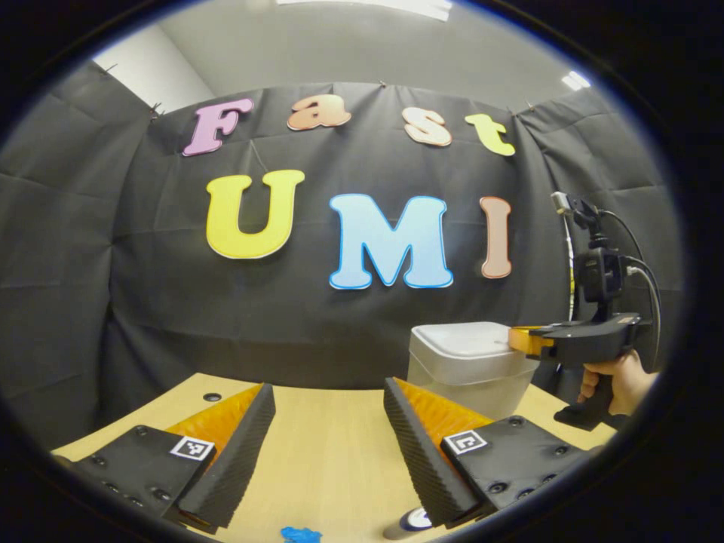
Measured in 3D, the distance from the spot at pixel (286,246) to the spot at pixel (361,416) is 62.7 centimeters.
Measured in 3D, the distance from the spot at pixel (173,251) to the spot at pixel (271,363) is 58.9 centimeters.
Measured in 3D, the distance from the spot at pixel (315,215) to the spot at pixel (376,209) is 19.8 centimeters.
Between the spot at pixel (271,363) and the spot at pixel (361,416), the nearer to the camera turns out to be the spot at pixel (361,416).
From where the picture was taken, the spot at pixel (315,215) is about 74.3 centimeters away.
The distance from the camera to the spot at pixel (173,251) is 68.2 centimeters.
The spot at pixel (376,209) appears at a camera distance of 75.8 centimeters.
